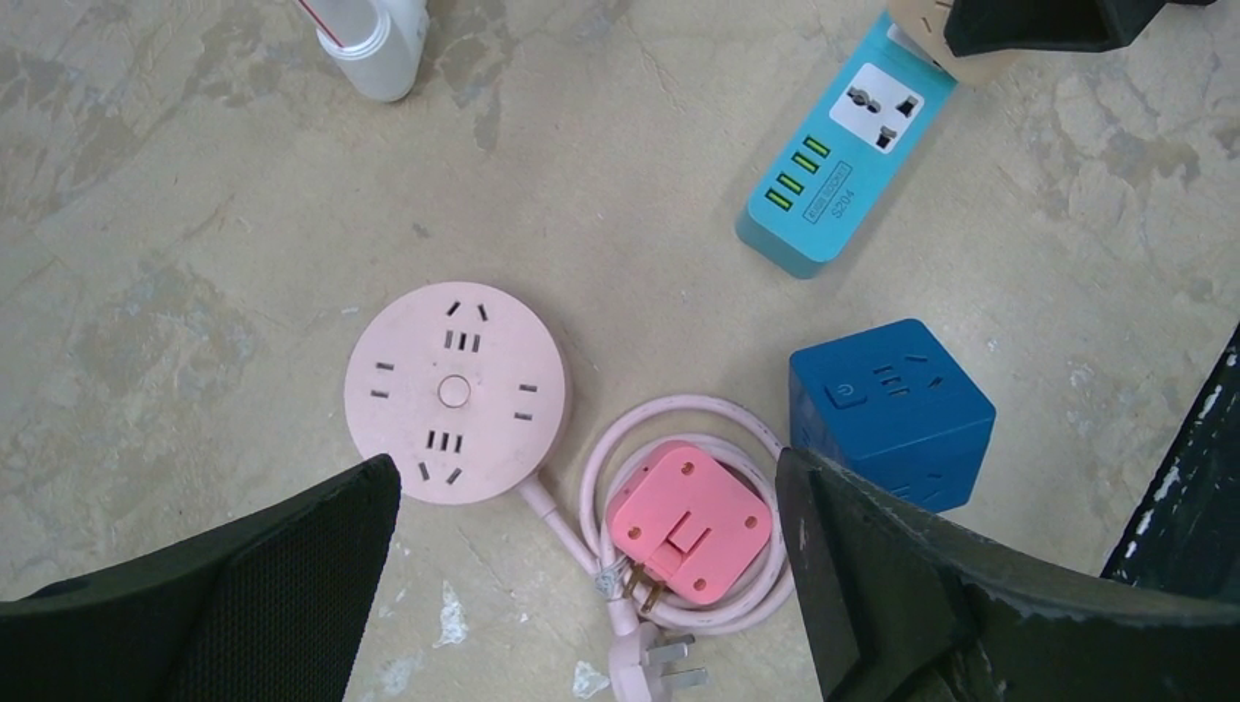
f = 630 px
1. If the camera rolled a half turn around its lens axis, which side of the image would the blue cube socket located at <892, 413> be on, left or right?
left
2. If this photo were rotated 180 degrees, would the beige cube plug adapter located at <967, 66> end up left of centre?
yes
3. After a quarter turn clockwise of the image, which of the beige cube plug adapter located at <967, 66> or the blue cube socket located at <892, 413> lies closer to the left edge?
the blue cube socket
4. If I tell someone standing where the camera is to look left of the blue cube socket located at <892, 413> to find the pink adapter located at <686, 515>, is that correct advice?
yes
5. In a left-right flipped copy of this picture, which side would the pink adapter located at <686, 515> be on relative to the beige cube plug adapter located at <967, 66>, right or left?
right
